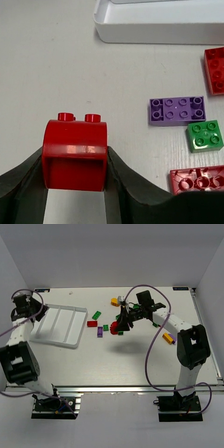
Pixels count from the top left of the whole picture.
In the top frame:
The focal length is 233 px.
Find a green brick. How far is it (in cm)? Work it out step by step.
Pixel: (205, 136)
Edges: (202, 121), (207, 151)
Size in the image = sqrt((207 - 202)^2 + (151 - 121)^2) = 30 px
Real size: about 3.5 cm
Distance = focal length * real size / size in the image = 233 * 3.5 / 30 = 27.2 cm
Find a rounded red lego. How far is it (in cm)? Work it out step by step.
Pixel: (74, 157)
Edges: (72, 190), (76, 120)
Size in the image = sqrt((76 - 72)^2 + (190 - 120)^2) = 70 px
Real size: about 3.8 cm
Distance = focal length * real size / size in the image = 233 * 3.8 / 70 = 12.6 cm
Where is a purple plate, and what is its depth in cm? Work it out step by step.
Pixel: (177, 110)
Edges: (148, 113), (204, 110)
Size in the image = sqrt((204 - 148)^2 + (113 - 110)^2) = 56 px
Real size: about 6.6 cm
Distance = focal length * real size / size in the image = 233 * 6.6 / 56 = 27.5 cm
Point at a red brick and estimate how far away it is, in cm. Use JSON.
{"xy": [222, 69], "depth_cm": 28.3}
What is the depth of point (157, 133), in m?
0.30
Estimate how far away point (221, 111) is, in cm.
28.5
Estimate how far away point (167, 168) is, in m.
0.28
